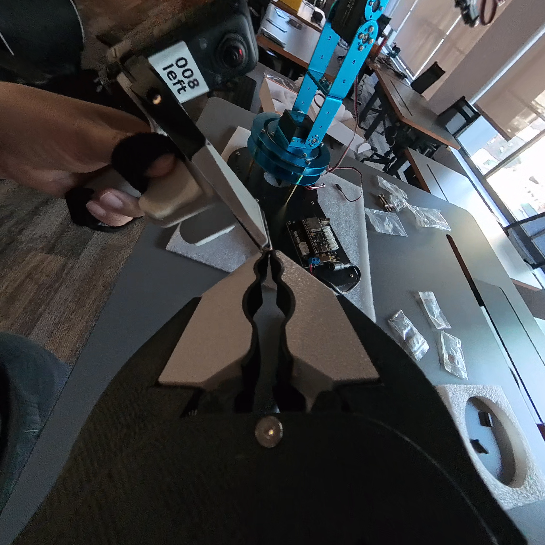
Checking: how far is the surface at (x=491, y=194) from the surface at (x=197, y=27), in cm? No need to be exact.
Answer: 468cm
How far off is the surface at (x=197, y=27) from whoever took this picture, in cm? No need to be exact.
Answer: 16cm
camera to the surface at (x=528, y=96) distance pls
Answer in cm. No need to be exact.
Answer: 312cm
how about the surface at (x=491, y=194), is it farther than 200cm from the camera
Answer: Yes
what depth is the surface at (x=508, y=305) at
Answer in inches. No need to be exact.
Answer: 19in
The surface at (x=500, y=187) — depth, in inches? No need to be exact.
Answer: 130in
